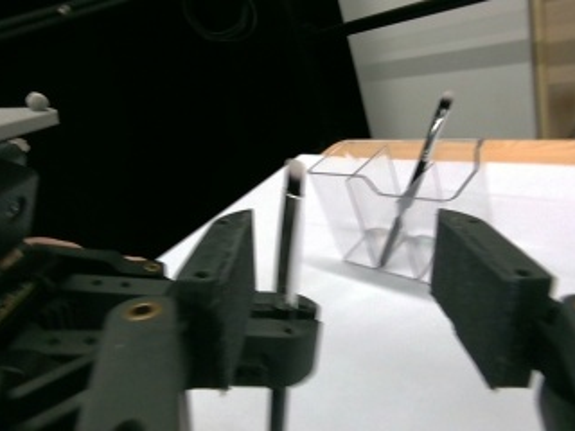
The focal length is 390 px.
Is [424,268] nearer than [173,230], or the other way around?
[424,268]

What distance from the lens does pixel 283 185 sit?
1.913 feet

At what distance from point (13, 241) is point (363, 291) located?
0.258m

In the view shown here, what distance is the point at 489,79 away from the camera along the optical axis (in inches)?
52.46

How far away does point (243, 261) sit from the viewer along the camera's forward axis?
0.091 m

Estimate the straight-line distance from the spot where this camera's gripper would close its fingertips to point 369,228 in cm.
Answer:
21.3

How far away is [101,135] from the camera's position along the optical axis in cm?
103.9

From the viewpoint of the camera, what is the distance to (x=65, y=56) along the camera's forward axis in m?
0.961

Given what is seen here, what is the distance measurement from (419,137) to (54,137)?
1.301 meters

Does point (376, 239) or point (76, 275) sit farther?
point (376, 239)

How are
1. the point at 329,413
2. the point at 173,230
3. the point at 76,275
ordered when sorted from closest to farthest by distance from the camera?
the point at 76,275 → the point at 329,413 → the point at 173,230

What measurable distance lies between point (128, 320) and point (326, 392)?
22.6 cm

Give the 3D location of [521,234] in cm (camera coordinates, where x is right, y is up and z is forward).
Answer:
(19.8, -1.6, 31.6)

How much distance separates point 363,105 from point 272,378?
165.4 centimetres

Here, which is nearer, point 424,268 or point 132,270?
point 132,270

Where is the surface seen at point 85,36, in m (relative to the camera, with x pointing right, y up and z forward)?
(-0.490, 0.436, 0.978)

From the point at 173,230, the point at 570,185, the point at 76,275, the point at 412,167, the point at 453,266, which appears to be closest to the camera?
the point at 453,266

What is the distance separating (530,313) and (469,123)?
5.230 ft

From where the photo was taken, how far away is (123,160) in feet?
3.554

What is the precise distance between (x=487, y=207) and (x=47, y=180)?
101.5 cm

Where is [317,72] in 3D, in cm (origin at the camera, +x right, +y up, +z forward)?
(11.5, 53.9, 146.8)

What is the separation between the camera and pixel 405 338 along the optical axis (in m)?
0.275

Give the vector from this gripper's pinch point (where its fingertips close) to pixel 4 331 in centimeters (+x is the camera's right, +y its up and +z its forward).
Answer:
(-10.0, -2.8, 0.9)

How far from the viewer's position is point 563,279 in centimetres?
26.4

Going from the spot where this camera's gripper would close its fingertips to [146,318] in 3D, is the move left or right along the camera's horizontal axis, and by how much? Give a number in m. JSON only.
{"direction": "left", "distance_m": 0.040}

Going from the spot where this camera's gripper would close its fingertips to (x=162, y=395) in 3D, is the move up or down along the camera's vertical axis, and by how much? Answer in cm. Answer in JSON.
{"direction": "down", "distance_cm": 1.8}

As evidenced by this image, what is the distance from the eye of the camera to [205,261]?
82mm
